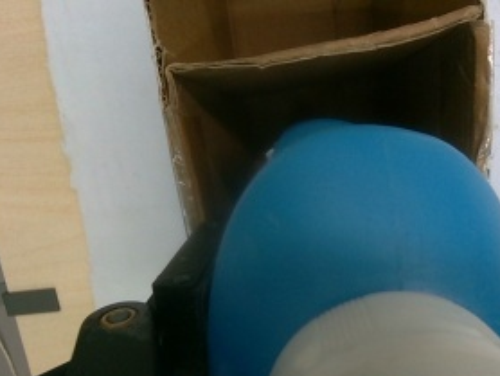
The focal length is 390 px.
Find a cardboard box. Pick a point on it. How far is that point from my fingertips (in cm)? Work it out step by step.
Where the fingertips would meet: pixel (340, 242), depth ≈ 11.4 cm
Cardboard box: pixel (268, 63), depth ≈ 11.9 cm
Forward = object depth - fingertip depth = 11.9 - 11.4 = 0.5 cm
Right of the fingertips ≈ -2.1 cm
Down from the fingertips ≈ -5.4 cm
Distance = √(forward² + right² + down²) = √(0.5² + (-2.1)² + (-5.4)²) = 5.8 cm
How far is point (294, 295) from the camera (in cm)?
6.9
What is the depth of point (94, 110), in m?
0.286
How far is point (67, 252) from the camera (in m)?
0.319
